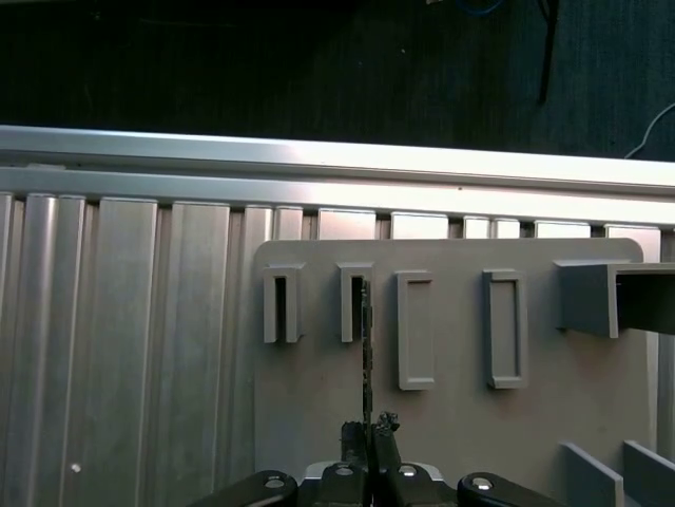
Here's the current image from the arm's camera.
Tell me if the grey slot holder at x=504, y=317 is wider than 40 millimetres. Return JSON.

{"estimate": false}

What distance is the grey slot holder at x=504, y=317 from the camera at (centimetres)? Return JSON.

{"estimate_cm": 20.9}

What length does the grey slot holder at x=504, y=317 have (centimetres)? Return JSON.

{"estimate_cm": 5.8}

